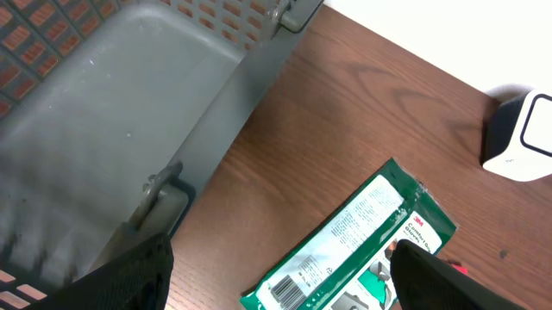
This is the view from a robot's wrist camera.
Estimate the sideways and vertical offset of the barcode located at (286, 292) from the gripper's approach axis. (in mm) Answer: right 11, down 232
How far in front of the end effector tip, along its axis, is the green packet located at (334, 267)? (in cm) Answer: 19.0
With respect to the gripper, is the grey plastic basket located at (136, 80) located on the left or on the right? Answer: left
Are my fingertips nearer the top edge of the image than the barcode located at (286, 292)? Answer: yes
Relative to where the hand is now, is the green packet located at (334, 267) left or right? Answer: right
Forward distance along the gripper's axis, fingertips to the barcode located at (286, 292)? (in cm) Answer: 16.4
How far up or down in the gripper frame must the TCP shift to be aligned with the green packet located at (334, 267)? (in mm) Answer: down 217
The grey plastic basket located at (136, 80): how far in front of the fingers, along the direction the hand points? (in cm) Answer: 31.5
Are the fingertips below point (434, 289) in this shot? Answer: no
